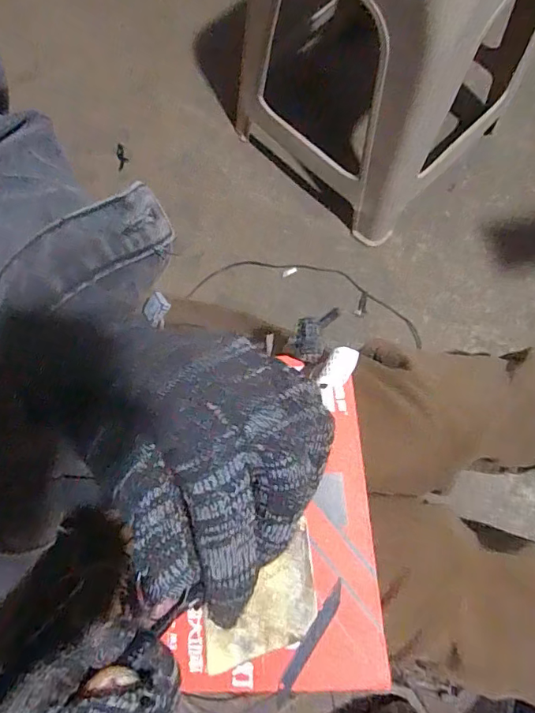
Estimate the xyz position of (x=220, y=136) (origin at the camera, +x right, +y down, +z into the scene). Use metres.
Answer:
(-0.092, -0.423, 0.868)

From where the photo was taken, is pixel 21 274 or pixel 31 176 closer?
pixel 21 274

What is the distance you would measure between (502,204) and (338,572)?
0.772 m

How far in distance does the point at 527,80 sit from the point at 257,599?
1058 millimetres

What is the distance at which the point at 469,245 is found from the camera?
85.3 cm

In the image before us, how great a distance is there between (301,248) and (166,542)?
0.715 m

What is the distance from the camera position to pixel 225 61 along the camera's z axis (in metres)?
0.869

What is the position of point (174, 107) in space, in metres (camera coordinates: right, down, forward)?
(-0.183, -0.492, 0.883)

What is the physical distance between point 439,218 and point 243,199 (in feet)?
1.152

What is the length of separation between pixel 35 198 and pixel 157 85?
0.784 meters

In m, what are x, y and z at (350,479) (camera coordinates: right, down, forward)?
(0.055, 0.079, 0.353)

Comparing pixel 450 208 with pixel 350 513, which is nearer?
pixel 350 513

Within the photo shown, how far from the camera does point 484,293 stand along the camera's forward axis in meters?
0.831

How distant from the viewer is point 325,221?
2.772 ft

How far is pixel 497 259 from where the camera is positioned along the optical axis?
847 millimetres

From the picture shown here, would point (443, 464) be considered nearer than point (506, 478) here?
Yes

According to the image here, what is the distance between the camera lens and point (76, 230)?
24.8cm

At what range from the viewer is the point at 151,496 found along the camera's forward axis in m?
0.190

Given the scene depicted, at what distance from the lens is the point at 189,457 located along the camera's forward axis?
177 millimetres

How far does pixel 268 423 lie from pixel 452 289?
72.0 cm

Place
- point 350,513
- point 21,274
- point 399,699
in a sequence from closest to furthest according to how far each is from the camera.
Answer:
point 21,274
point 350,513
point 399,699

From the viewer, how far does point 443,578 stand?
0.416 meters

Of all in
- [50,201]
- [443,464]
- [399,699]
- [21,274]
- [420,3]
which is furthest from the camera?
[399,699]
